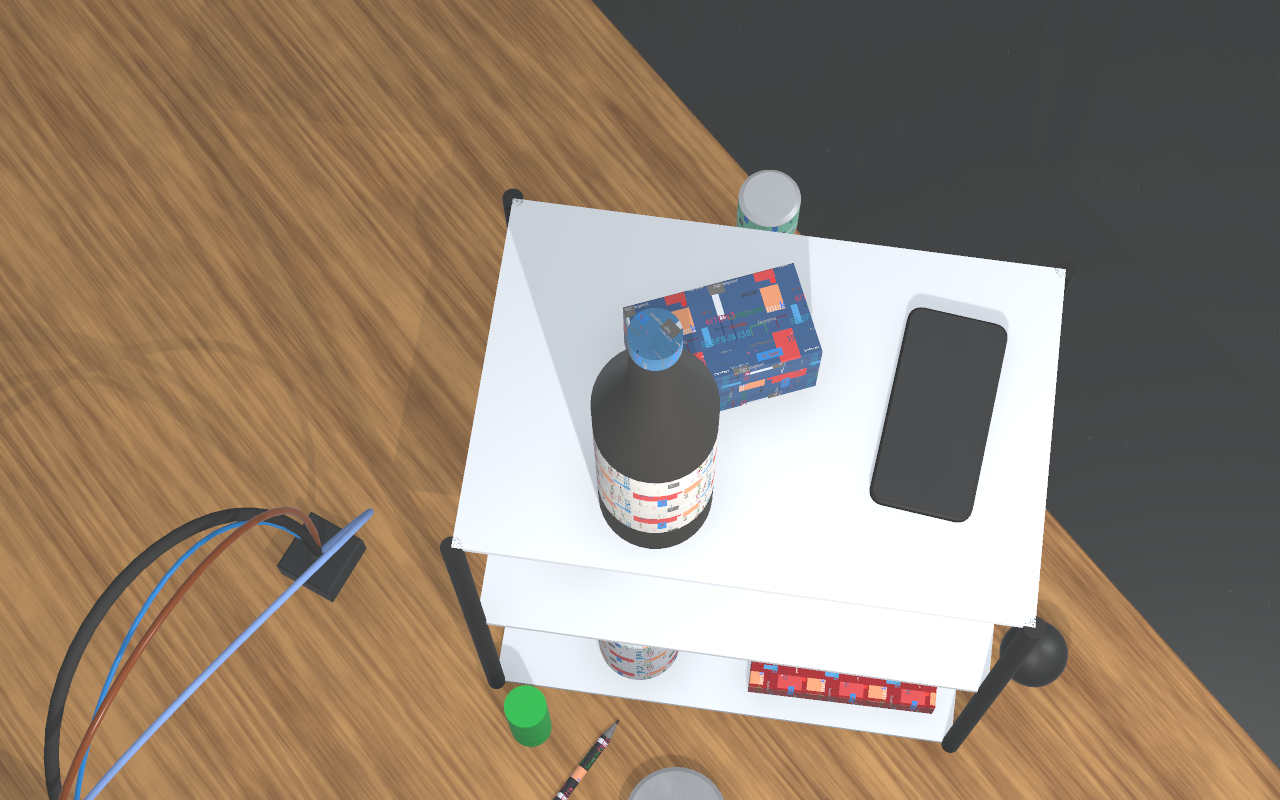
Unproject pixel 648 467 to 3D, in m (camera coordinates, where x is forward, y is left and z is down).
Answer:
(1.262, -0.005, 0.039)

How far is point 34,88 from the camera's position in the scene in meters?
2.030

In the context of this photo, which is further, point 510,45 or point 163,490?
point 510,45

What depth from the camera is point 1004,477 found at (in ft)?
4.750

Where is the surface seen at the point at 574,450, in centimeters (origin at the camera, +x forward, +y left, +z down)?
(145.6, 4.4, 3.4)

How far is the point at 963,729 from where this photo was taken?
172.3 cm

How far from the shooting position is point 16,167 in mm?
2004

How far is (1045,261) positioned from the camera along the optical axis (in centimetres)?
290.8

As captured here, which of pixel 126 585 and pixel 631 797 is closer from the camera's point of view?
pixel 126 585

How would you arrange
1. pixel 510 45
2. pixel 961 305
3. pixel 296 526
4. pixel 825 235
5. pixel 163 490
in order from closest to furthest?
pixel 961 305 < pixel 296 526 < pixel 163 490 < pixel 510 45 < pixel 825 235

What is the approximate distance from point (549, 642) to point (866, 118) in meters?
1.333

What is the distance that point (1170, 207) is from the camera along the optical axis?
2.932 metres

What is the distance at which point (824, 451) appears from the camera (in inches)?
57.27

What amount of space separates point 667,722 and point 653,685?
0.033 meters

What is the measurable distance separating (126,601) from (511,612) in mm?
415

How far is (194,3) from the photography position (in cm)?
205.8

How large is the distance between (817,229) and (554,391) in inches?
59.13

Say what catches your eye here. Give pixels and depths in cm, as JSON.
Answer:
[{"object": "cylinder", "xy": [528, 715], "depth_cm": 174.5}, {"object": "phone", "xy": [939, 415], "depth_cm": 145.4}]
